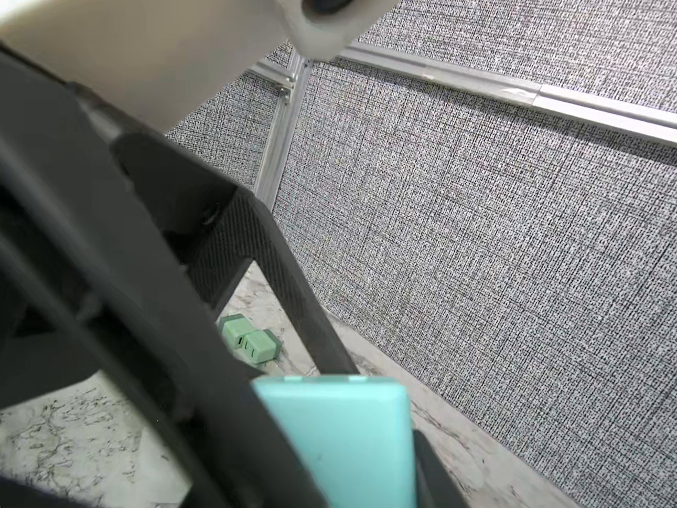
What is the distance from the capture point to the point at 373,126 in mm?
716

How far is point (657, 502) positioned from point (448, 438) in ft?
0.828

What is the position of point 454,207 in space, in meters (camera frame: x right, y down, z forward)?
(0.200, -0.075, 0.615)

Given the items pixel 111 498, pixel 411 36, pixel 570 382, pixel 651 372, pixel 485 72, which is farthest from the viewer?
pixel 411 36

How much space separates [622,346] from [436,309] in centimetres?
25.9

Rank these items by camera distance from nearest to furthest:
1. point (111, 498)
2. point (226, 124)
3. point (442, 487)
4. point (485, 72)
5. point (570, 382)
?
point (442, 487), point (111, 498), point (570, 382), point (485, 72), point (226, 124)

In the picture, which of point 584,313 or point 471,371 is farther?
point 471,371

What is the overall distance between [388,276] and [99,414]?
0.494m

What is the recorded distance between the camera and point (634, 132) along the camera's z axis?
0.447m

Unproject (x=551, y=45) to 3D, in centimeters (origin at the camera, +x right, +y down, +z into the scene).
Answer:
(31.3, -28.5, 52.2)

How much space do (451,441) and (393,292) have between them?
0.840 ft

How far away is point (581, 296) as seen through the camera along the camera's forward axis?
1.652 feet

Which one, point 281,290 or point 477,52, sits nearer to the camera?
point 281,290

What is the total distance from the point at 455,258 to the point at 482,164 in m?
0.152

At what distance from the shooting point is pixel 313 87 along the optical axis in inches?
32.08

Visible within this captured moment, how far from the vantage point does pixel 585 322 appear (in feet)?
1.644

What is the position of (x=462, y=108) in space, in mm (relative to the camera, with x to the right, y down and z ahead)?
(211, -232, 608)

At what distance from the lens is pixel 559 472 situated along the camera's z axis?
1.684ft

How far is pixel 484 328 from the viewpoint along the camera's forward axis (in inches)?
22.98

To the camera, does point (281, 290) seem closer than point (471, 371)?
Yes

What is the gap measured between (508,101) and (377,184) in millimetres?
264

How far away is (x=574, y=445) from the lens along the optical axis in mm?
504

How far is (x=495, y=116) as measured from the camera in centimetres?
57.4
